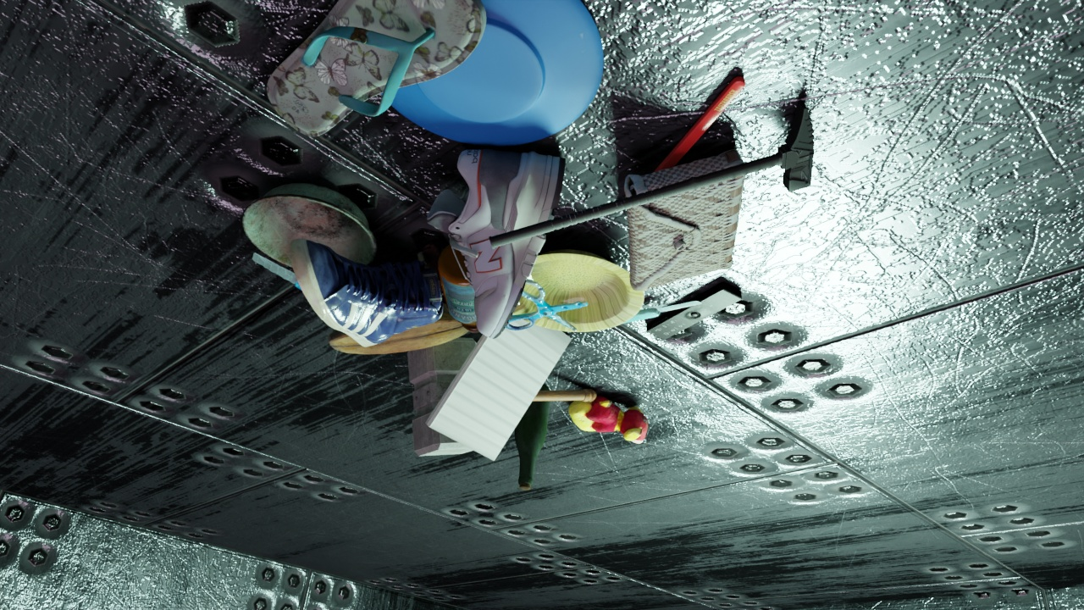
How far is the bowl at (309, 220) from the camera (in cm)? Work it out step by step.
Edge pixels: (242, 228), (368, 224)
Actual span across the view: about 15.0 cm
Span in the image = sqrt((368 - 242)^2 + (228 - 224)^2) = 126 px
Focal length: about 780 px
Distance = focal length * actual span / span in the image = 780 * 15.0 / 126 = 92.9 cm
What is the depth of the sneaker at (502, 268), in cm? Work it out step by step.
Edge pixels: (560, 157), (480, 332)
Actual span across the view: about 21.2 cm
Span in the image = sqrt((560 - 480)^2 + (332 - 157)^2) = 192 px
Distance = focal length * actual span / span in the image = 780 * 21.2 / 192 = 86.1 cm
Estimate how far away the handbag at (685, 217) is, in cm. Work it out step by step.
Edge pixels: (734, 151), (635, 289)
Actual span across the view: about 18.5 cm
Span in the image = sqrt((734 - 635)^2 + (289 - 151)^2) = 170 px
Distance = focal length * actual span / span in the image = 780 * 18.5 / 170 = 84.9 cm
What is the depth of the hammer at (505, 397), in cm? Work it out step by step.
Edge pixels: (415, 440), (594, 396)
Actual span across the view: about 28.7 cm
Span in the image = sqrt((594 - 415)^2 + (440 - 396)^2) = 184 px
Distance = focal length * actual span / span in the image = 780 * 28.7 / 184 = 121.7 cm
